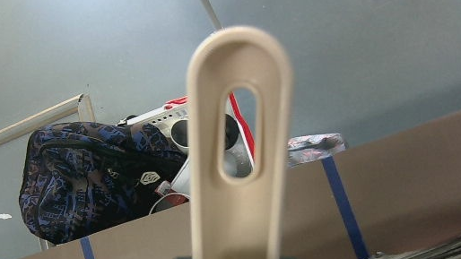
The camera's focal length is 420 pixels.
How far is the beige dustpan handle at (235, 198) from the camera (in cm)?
14.0
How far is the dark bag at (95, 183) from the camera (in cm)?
109.3
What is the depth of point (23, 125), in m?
1.47
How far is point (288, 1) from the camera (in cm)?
126.6
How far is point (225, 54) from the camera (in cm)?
12.4
